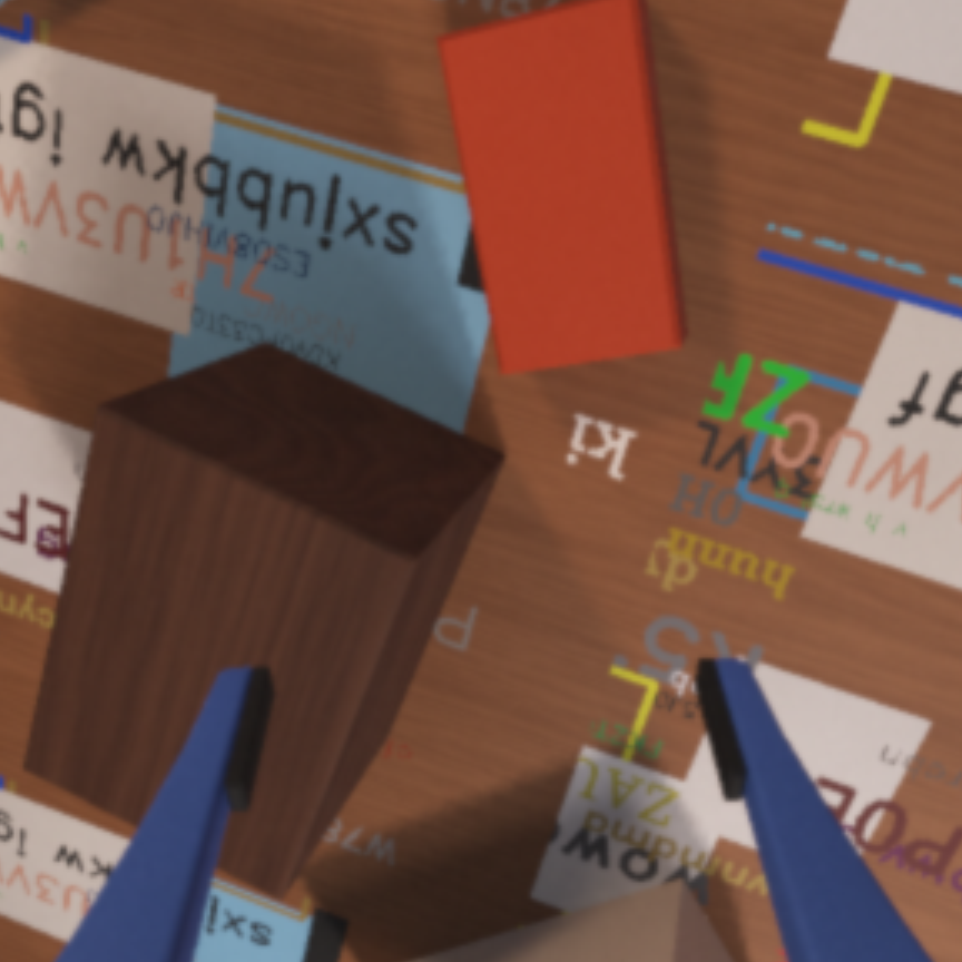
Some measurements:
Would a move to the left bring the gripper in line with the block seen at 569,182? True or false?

False

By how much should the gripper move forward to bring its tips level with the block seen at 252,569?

0.063 meters

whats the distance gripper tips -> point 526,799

0.161 meters

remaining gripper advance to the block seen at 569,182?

0.109 meters

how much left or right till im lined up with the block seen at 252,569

Left by 0.040 meters

